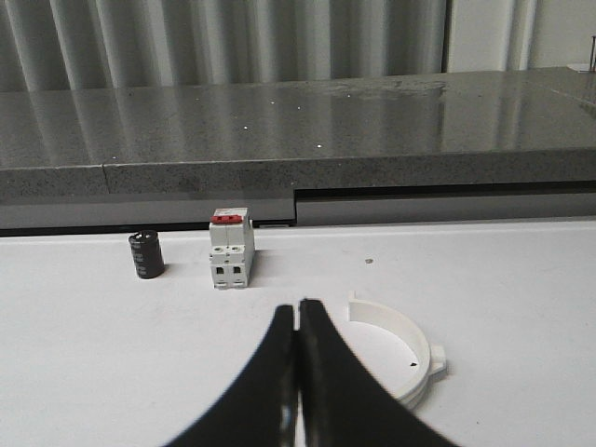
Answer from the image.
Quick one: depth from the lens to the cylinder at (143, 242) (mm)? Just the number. 484
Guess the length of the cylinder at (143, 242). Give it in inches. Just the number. 2.1
